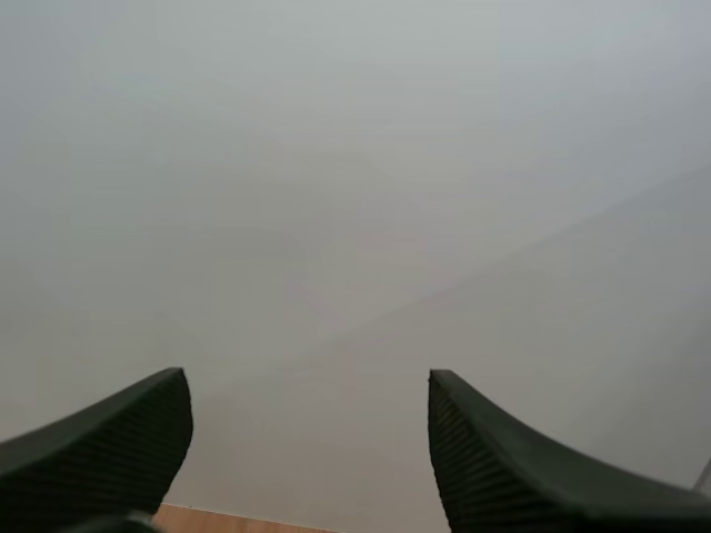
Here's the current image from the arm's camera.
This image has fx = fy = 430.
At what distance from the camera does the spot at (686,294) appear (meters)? 0.40 m
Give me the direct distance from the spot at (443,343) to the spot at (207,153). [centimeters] 29 cm
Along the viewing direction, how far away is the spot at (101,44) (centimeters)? 33 cm
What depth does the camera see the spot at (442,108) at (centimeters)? 34 cm
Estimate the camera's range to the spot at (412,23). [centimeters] 32 cm
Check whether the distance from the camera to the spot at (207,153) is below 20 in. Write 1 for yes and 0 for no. 1
